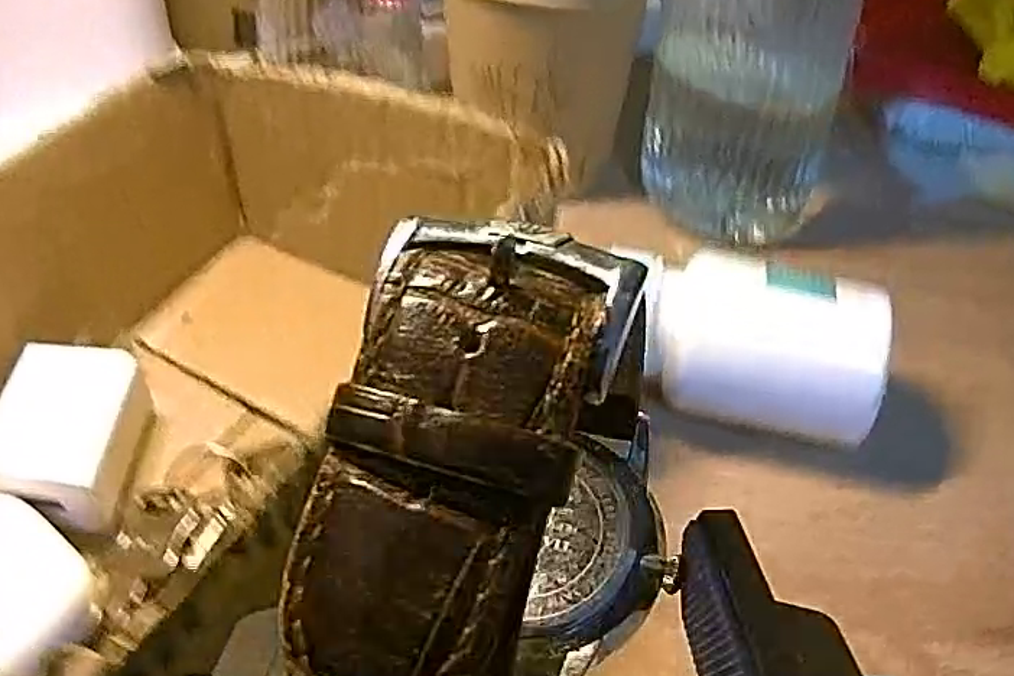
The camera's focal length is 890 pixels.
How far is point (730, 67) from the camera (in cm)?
26.2
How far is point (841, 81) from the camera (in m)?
0.267
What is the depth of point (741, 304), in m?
0.218
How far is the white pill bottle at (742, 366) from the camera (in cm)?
23.0
